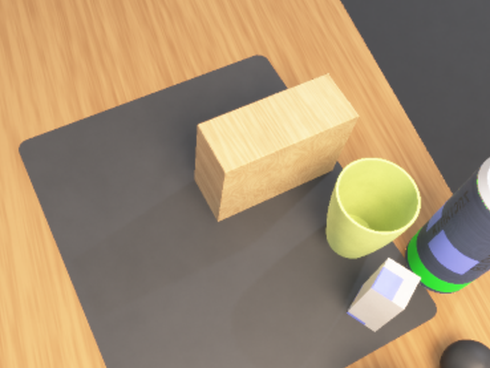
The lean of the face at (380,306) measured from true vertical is 0 deg.
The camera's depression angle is 62 deg.
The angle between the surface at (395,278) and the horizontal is 0 deg.
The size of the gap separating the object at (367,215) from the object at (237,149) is 2.8 cm.
